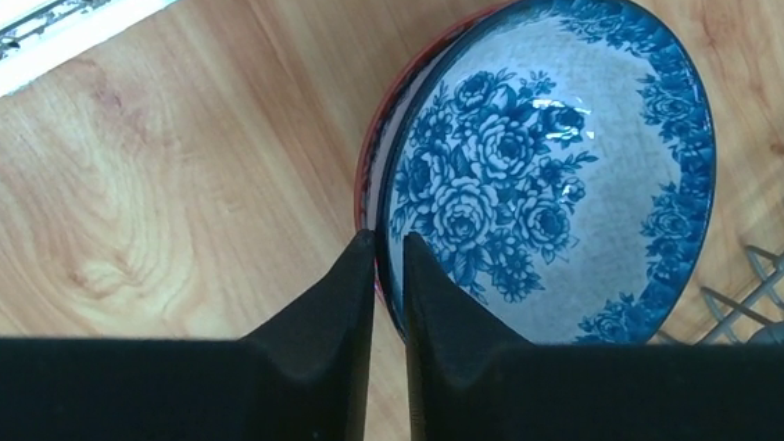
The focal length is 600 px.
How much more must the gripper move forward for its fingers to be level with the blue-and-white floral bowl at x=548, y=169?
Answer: 4.6 centimetres.
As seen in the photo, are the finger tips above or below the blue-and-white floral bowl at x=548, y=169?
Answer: Below.
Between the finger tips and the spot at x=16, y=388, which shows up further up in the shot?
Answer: The finger tips.
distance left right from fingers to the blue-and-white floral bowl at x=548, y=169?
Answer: Right 5.3 centimetres.
